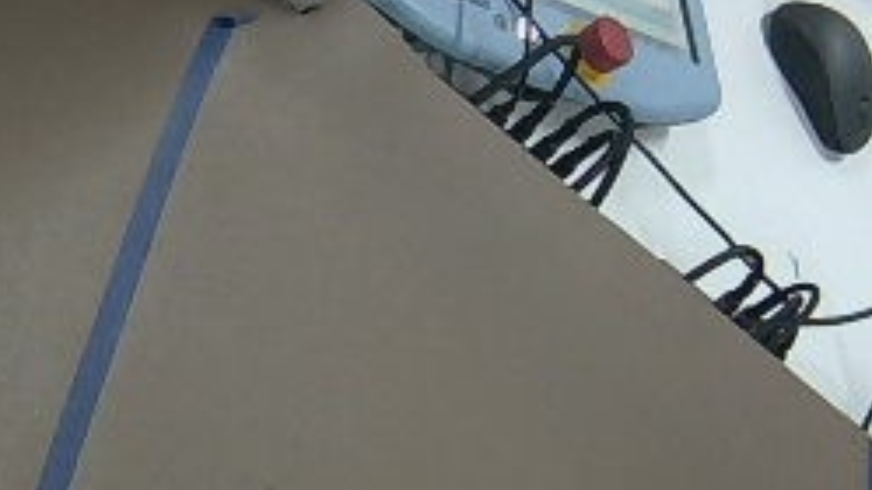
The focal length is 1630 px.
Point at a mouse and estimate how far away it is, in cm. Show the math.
Position in the image: (821, 54)
Edge pixels: (794, 2), (868, 138)
Size in the image = sqrt((868 - 794)**2 + (138 - 2)**2) = 155 px
True size ~ 10.2 cm
Depth = focal length * true size / size in the image = 1630 * 10.2 / 155 = 107.3 cm
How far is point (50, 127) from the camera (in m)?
0.518
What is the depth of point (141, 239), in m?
0.526
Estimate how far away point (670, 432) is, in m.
0.673
